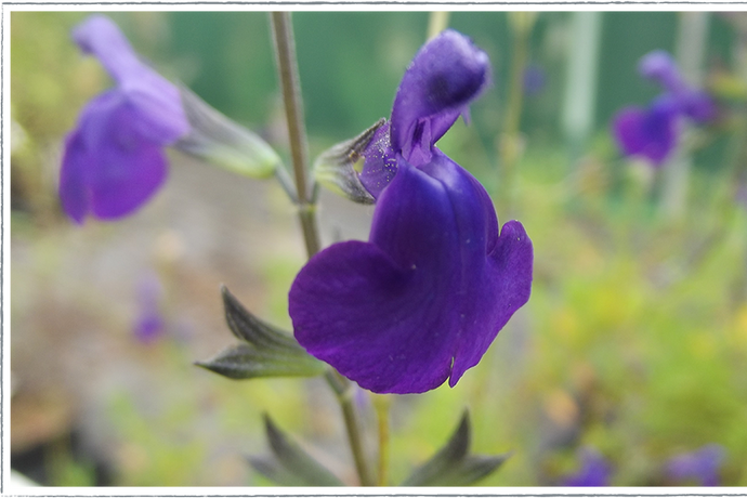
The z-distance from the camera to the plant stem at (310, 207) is 63 millimeters.
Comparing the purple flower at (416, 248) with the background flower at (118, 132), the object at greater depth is the background flower.
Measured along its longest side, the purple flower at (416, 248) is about 24 millimeters.
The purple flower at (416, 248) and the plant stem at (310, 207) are 17 millimeters apart.
